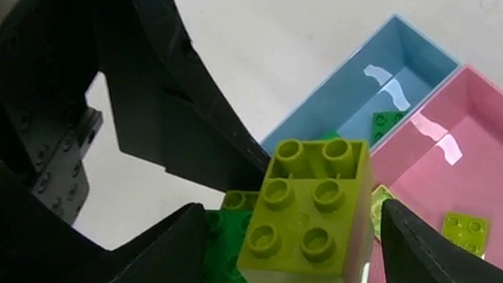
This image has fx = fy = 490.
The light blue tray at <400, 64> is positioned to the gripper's right.
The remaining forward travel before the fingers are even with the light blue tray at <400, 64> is 25 cm.
